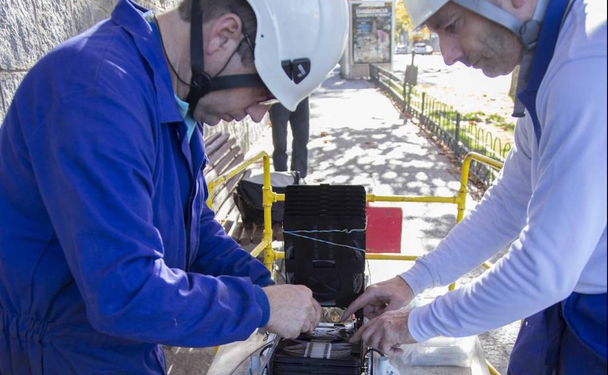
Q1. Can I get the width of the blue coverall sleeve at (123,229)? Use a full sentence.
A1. Edge to edge, the blue coverall sleeve at (123,229) spans 0.6 ft.

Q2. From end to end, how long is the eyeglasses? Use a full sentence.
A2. In real life, the eyeglasses is about 0.6 ft long.

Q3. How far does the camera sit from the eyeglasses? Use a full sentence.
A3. The range from the camera to the eyeglasses is 5.2 ft.

